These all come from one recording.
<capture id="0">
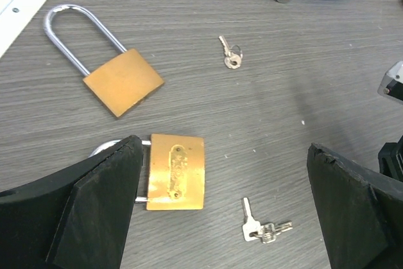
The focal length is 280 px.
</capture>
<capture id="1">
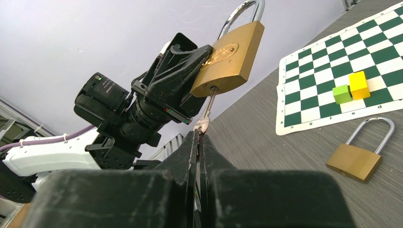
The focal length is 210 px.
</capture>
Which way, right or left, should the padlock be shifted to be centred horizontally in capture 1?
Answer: Left.
